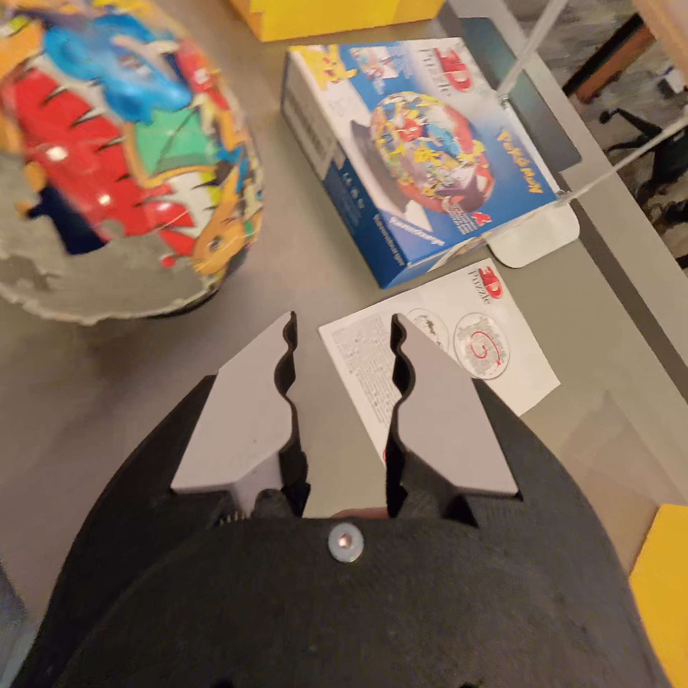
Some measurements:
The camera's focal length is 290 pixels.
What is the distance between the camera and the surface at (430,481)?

66 mm

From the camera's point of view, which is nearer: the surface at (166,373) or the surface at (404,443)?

the surface at (404,443)

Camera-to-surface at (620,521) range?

276 mm

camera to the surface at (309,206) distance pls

249 mm

